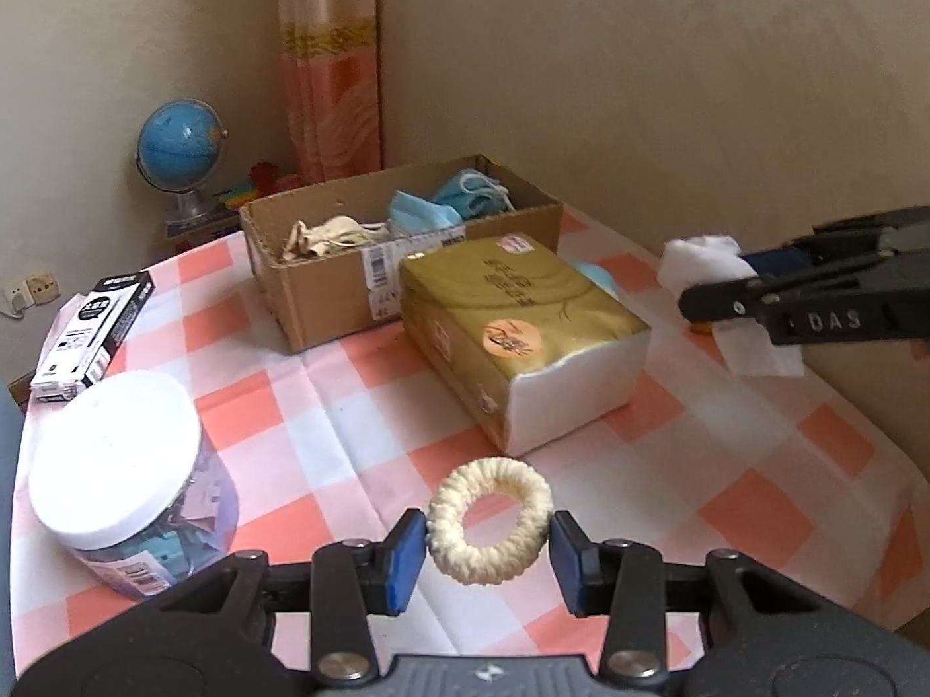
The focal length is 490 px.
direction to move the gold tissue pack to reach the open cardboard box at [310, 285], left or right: left
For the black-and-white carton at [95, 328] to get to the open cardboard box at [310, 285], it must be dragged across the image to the right.
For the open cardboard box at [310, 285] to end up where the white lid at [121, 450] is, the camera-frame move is 0.050m left, 0.095m down and 0.115m back.
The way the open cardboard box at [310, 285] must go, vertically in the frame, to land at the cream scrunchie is down.
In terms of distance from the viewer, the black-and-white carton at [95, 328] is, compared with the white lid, farther.
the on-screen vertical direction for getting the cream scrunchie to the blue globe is up
